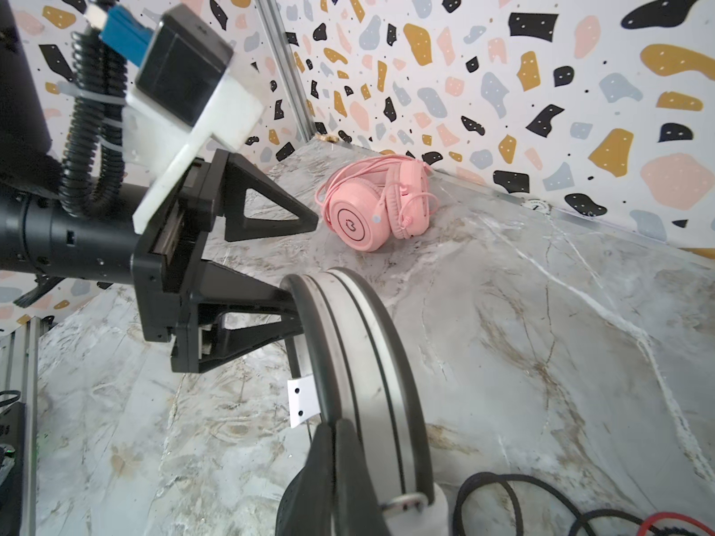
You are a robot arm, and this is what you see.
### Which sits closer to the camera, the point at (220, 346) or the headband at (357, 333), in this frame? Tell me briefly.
The closer one is the headband at (357, 333).

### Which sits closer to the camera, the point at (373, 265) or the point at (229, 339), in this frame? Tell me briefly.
The closer one is the point at (229, 339).

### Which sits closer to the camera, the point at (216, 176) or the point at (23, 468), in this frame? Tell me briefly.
The closer one is the point at (216, 176).

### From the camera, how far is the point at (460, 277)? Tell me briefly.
About 40.4 cm.

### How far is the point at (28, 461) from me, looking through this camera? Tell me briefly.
Approximately 36.9 cm.

